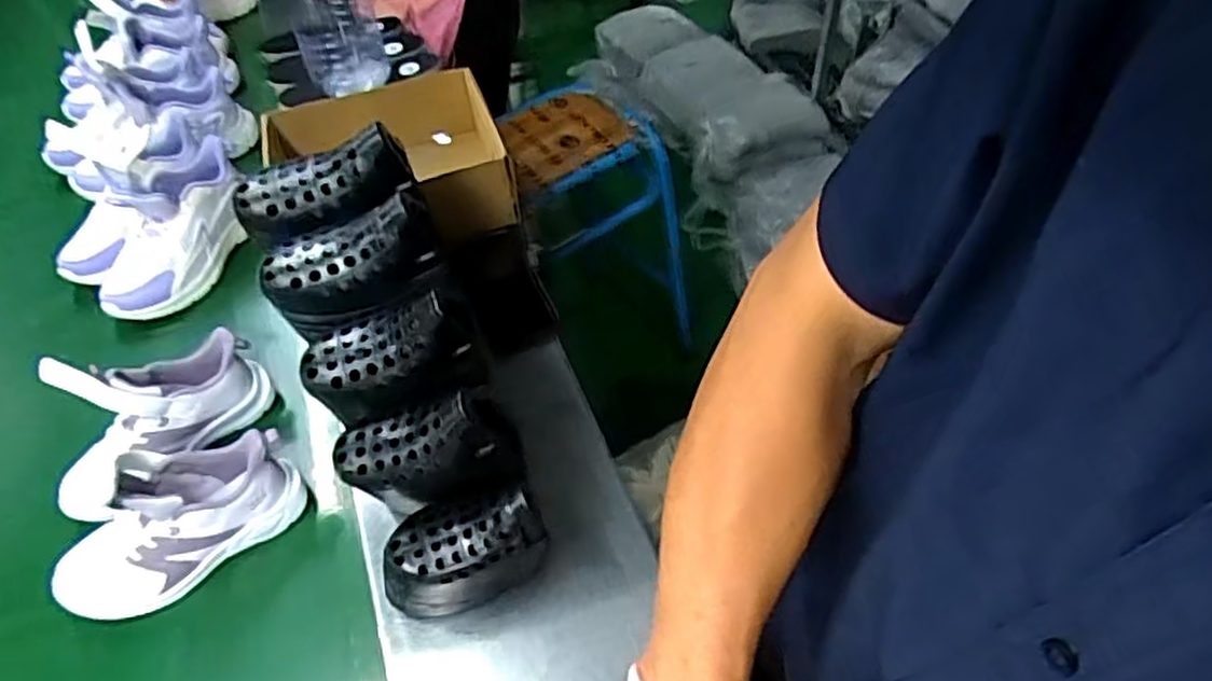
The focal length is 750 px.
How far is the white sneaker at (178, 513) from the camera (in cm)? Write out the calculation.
Opposite edges: (51, 588), (279, 439)
Actual span across the view: about 24.0 cm
Apparent span = sqrt((279 - 51)^2 + (588 - 439)^2) = 272 px
Distance = focal length * actual span / apparent span = 750 * 24.0 / 272 = 66.2 cm
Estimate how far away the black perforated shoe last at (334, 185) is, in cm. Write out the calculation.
Opposite edges: (239, 222), (405, 152)
Actual span across the view: about 16.3 cm
Apparent span = sqrt((405 - 239)^2 + (222 - 152)^2) = 180 px
Distance = focal length * actual span / apparent span = 750 * 16.3 / 180 = 67.9 cm
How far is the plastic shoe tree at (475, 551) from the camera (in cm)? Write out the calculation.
Opposite edges: (383, 576), (547, 533)
Actual span across the view: about 13.6 cm
Apparent span = sqrt((547 - 383)^2 + (576 - 533)^2) = 170 px
Distance = focal length * actual span / apparent span = 750 * 13.6 / 170 = 60.0 cm
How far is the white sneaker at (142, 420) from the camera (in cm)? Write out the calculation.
Opposite edges: (39, 378), (246, 344)
Actual span across the view: about 20.1 cm
Apparent span = sqrt((246 - 39)^2 + (378 - 344)^2) = 210 px
Distance = focal length * actual span / apparent span = 750 * 20.1 / 210 = 71.8 cm
